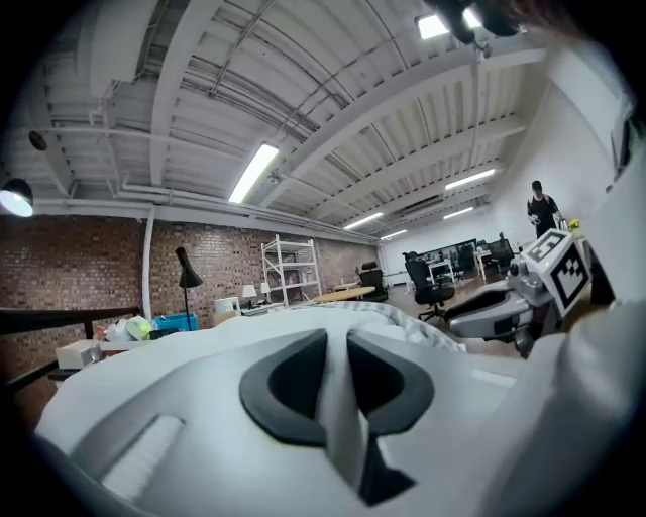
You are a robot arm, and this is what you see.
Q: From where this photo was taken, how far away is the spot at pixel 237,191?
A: Approximately 182.6 cm
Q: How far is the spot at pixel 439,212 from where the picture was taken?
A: Approximately 465.3 cm
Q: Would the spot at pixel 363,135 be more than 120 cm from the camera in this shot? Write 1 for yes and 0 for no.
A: 1
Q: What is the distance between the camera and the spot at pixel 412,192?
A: Approximately 395.6 cm
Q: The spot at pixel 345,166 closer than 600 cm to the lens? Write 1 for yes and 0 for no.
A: 1
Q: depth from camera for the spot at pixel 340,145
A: Approximately 215.8 cm
